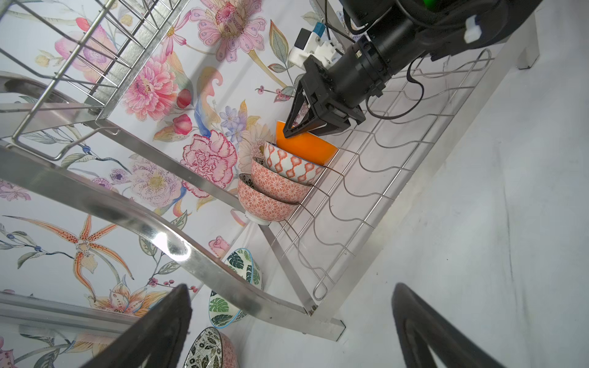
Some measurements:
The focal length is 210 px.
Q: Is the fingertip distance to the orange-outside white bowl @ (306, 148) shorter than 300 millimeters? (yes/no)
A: yes
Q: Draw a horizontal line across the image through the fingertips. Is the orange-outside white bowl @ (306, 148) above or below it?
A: above
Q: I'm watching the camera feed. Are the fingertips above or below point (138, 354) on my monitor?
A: above
